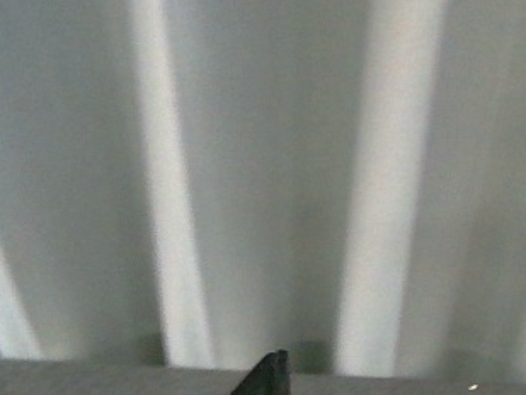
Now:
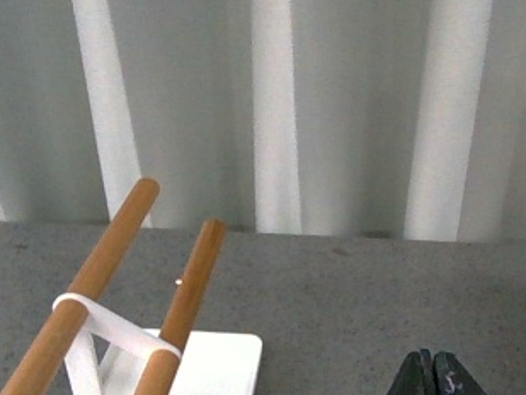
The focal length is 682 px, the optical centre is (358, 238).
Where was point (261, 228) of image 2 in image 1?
[170, 360]
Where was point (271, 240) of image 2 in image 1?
[179, 379]
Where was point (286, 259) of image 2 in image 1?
out of view
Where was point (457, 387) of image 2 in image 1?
on the gripper
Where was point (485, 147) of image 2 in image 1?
[423, 282]
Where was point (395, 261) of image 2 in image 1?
out of view
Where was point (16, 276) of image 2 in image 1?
out of view
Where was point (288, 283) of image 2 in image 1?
out of view
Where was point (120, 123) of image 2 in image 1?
out of view
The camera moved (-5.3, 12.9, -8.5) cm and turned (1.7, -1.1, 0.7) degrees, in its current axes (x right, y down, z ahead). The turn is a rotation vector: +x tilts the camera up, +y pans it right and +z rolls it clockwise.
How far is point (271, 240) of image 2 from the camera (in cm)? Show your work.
In image 1: (179, 379)
Lens distortion: small
With the camera's turn undone = (179, 379) rotated by (-1.7, 1.1, -0.7) degrees = (194, 402)
Shift in y = 402 - 240 = 162 px
Pixels from centre = 402 - 238 = 164 px
Depth = (focal length · move down - pixels from centre · move ahead) / shift = (682 · 12.9 - 164 · (-8.5)) / 162 = (8797.8 - (-1394)) / 162 = 10191.8 / 162 = 62.9 cm
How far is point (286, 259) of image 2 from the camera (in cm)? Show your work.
In image 1: out of view, so can't triangulate
Depth by eye ≈ 61.3 cm
